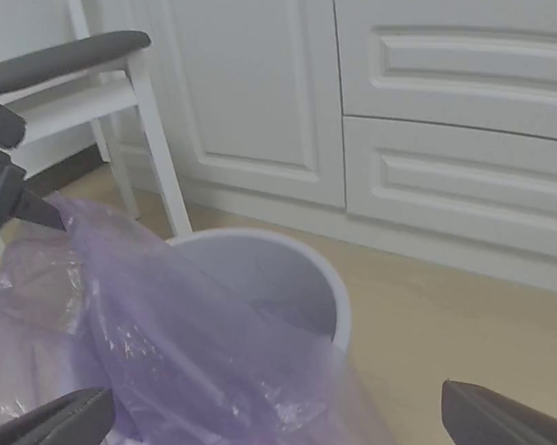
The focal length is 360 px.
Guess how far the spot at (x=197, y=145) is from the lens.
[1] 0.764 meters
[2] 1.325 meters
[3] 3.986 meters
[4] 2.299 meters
1
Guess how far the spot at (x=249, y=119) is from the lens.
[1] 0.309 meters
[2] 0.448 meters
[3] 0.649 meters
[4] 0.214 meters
3
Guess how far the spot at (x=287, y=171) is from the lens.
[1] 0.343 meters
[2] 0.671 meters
2
